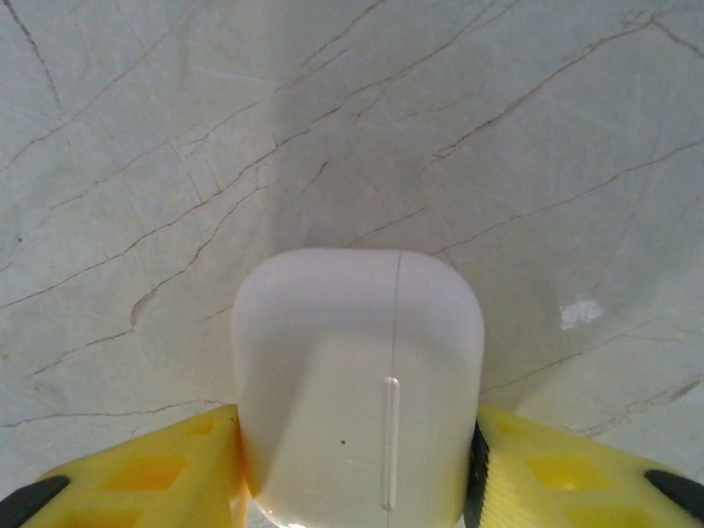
Measured from the camera, the white charging case at x=358, y=374 is 7.2 centimetres away.
Measured from the camera, the spot at pixel x=342, y=437 is 7.6 centimetres away.
In this image, the depth of the spot at pixel x=556, y=162 is roughly 7.4 centimetres.
As far as I can tell, the spot at pixel x=451, y=84 is 7.3 centimetres from the camera.
Measured from the camera, the spot at pixel x=116, y=327 is 9.7 centimetres away.
Seen from the camera, the spot at pixel x=667, y=459 lies at a depth of 8.8 centimetres.
From the lens, the spot at pixel x=224, y=329 is about 9.3 centimetres away.
